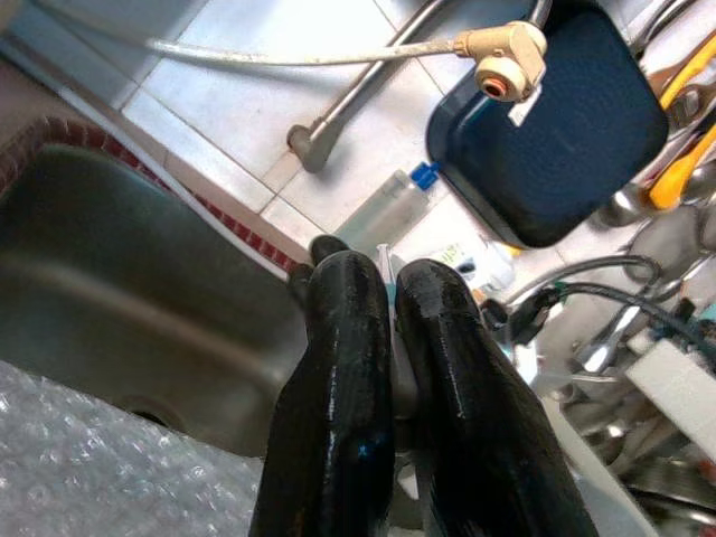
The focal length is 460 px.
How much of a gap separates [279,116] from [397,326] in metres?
0.47

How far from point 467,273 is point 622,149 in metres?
0.26

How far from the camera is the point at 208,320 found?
1.746 feet

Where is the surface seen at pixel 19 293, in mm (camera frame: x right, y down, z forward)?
(-302, 23, 394)

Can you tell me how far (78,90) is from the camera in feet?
1.40

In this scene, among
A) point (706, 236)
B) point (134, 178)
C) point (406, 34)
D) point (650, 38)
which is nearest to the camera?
point (134, 178)

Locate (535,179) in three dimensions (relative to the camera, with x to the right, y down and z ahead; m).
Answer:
(0.222, -0.112, 0.571)

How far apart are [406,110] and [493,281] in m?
0.28

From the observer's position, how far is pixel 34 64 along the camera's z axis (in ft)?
1.22

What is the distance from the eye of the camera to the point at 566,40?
49.5 cm

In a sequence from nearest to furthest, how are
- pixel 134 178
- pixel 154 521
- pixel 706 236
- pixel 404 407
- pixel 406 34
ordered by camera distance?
pixel 404 407 < pixel 154 521 < pixel 134 178 < pixel 406 34 < pixel 706 236

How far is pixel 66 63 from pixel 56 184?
138 millimetres

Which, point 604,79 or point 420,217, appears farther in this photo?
point 420,217

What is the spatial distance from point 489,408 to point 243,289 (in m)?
0.49

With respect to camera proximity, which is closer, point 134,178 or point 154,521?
point 154,521

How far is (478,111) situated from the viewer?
524 millimetres

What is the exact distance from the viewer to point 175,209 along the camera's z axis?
0.45 m

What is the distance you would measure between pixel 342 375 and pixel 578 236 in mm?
750

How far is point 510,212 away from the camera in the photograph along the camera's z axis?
59.6cm

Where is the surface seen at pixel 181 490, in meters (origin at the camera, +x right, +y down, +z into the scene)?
(-0.060, 0.074, 0.149)

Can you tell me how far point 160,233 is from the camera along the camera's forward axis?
0.46m

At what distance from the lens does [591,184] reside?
590mm

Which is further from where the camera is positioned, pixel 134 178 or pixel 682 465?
pixel 682 465
